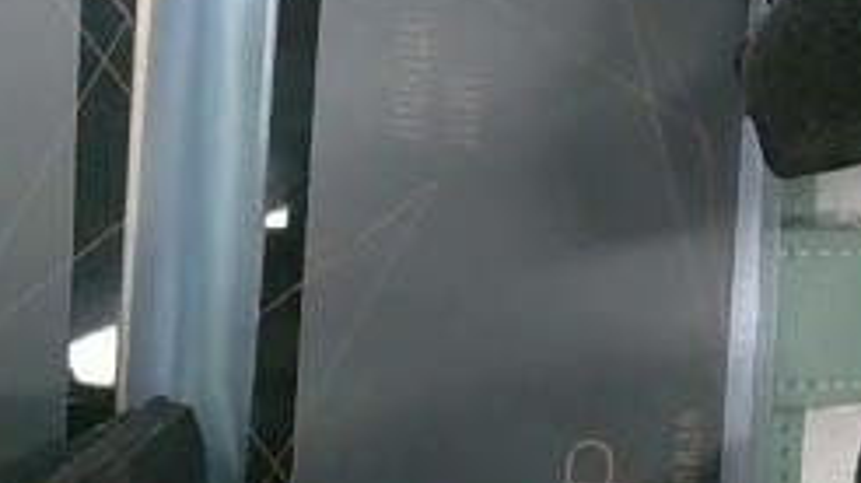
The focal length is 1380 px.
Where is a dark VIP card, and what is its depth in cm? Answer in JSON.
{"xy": [502, 134], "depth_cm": 15.6}
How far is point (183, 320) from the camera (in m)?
0.151
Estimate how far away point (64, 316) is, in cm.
14.3
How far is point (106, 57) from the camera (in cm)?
14.3
